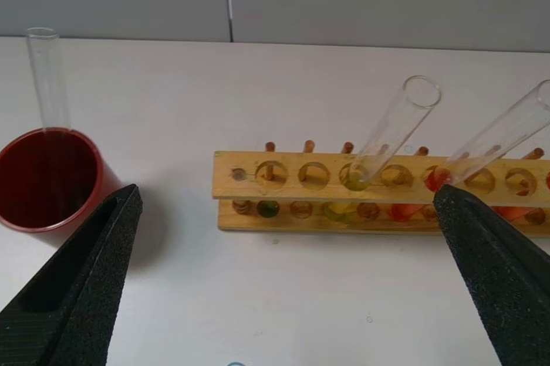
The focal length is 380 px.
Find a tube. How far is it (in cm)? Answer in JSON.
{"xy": [547, 101], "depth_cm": 17.8}
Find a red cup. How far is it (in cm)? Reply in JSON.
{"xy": [52, 179], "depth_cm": 32.1}
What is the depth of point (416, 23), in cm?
39.4
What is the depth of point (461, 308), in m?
0.32
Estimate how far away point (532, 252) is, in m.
0.09
